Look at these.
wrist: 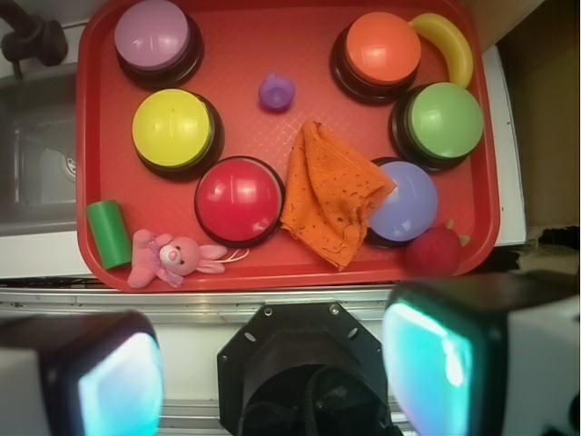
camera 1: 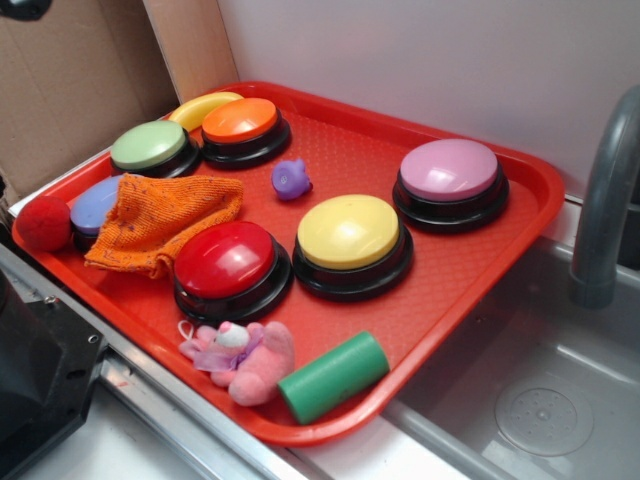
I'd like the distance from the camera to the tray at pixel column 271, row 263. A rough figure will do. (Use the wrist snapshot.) Its depth is about 0.29 m.
